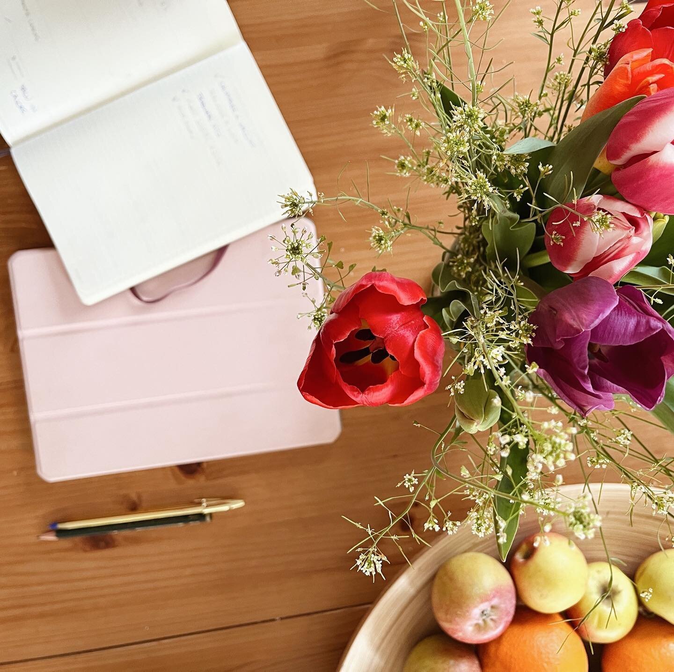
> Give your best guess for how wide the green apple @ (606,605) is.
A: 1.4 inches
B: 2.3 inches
B
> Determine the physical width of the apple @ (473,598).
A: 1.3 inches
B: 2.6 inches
B
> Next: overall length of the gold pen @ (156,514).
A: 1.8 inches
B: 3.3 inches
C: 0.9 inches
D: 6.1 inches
D
